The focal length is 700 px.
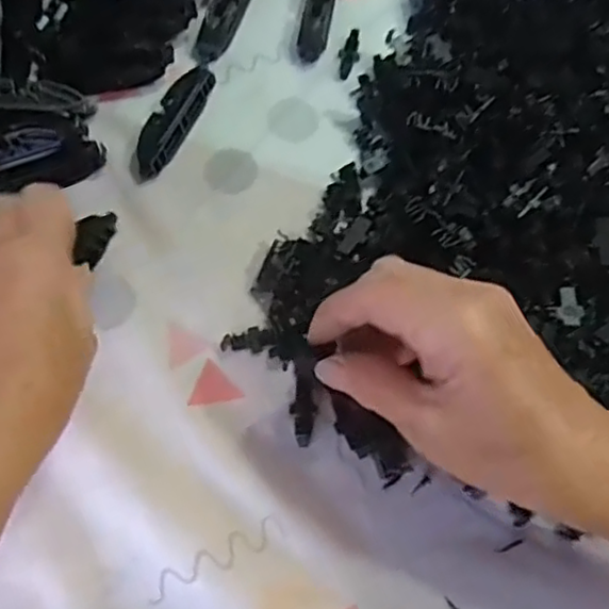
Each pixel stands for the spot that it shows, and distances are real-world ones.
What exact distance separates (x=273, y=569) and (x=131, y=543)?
6.8 cm

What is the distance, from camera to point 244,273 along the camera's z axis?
39.2cm

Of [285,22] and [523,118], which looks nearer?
[523,118]

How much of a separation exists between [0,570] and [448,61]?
0.361 m

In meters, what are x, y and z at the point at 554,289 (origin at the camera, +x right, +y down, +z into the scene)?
(0.132, -0.008, 0.374)

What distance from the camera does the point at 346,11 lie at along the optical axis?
1.505 ft

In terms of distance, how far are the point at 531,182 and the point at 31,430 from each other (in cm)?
27.8

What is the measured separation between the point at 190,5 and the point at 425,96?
6.46 inches

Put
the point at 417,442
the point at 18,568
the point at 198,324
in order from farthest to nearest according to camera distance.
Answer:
1. the point at 198,324
2. the point at 18,568
3. the point at 417,442

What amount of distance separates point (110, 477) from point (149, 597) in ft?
0.190

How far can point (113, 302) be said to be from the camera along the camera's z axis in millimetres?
378

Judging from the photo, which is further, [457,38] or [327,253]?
[457,38]

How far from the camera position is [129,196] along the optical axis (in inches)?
15.94

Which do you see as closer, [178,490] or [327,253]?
[178,490]

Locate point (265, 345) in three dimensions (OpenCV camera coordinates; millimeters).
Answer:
(-21, 22, 377)

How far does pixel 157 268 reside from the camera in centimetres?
38.9

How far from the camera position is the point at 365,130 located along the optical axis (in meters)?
0.425

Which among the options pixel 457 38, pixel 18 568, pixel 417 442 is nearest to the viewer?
pixel 417 442

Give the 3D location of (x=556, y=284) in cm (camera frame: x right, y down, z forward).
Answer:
(13.3, -1.1, 37.4)

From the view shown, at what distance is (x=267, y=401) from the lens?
14.44 inches

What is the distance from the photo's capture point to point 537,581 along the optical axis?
33.8cm

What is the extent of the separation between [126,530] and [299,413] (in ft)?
0.329

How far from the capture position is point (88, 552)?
0.336 m
